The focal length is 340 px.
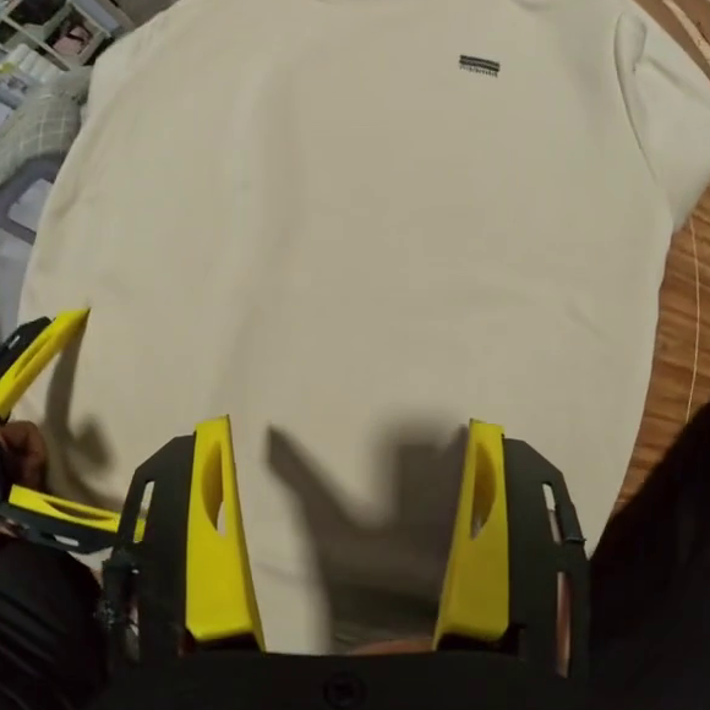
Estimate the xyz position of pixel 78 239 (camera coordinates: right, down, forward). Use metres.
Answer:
(-0.302, -0.147, 0.308)

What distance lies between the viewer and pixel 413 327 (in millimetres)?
233

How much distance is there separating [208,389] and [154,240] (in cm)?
15.6

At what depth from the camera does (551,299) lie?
21.6 cm

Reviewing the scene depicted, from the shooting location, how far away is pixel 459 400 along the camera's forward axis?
22.1cm

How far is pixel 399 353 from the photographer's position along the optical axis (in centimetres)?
23.3

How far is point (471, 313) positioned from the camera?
0.226 meters

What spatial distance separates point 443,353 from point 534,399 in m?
0.069

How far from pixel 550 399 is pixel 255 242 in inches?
9.63

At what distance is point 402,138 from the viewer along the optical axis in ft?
0.839

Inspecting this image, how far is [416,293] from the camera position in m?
0.236

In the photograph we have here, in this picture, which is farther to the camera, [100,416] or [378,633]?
[100,416]

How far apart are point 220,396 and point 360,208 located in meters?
0.176

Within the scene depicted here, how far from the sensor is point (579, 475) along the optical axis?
19.7 centimetres

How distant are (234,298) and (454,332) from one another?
0.543 ft

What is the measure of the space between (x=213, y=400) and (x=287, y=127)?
24.6 centimetres

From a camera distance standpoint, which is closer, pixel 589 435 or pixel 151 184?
pixel 589 435

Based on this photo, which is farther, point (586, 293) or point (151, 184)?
point (151, 184)

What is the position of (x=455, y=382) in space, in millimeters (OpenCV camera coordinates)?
(67, 17, 223)

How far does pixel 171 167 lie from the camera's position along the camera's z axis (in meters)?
0.297

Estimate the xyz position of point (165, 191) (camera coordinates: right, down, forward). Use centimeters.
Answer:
(-17.8, -16.6, 29.3)
